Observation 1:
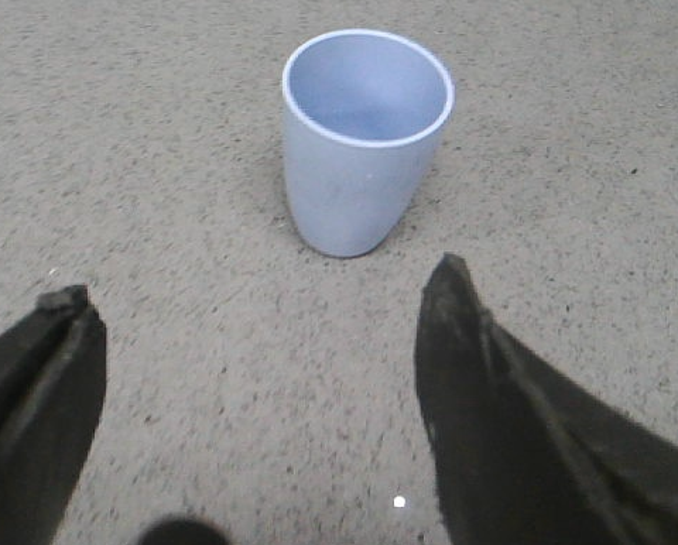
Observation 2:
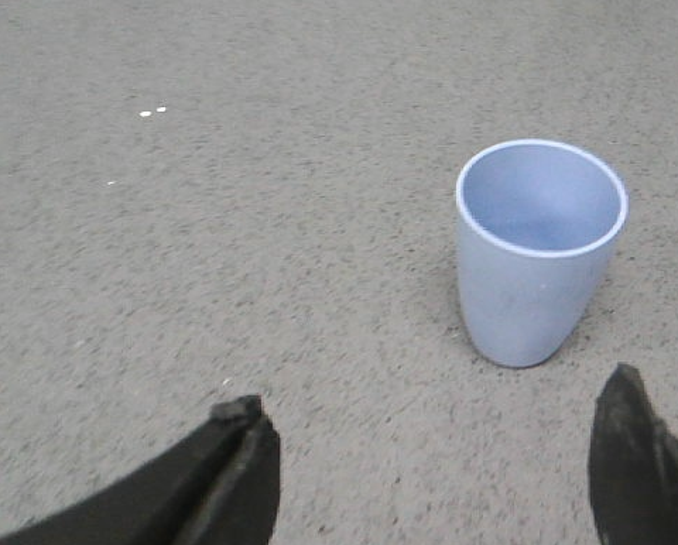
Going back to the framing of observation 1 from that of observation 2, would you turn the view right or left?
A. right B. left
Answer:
A.
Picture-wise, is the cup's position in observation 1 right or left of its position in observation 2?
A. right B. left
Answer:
B.
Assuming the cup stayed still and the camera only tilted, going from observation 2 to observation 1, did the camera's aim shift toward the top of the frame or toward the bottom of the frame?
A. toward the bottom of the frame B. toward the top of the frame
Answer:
A.
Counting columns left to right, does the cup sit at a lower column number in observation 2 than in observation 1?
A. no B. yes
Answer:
A.
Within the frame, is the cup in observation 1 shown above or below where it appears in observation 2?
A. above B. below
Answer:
A.
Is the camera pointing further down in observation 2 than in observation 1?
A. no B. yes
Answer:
A.
